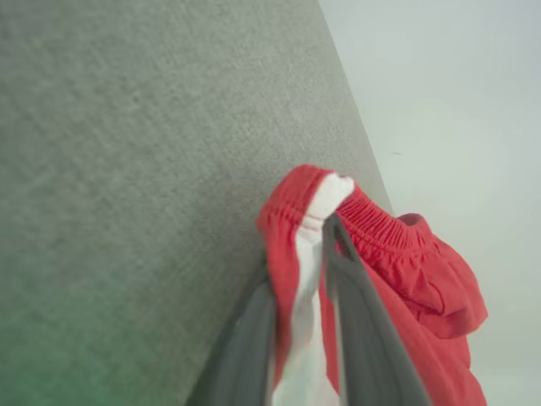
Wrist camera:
(1) Check which of the point at x=109, y=152 and the point at x=413, y=94 is farther from the camera.
Solution: The point at x=413, y=94 is deeper.
(2) Pick the nearer of the point at x=194, y=126 and the point at x=435, y=95.
Solution: That would be the point at x=194, y=126.
(3) I want to know how far the point at x=67, y=297 is from the camera.
Solution: That's 7.4 centimeters.
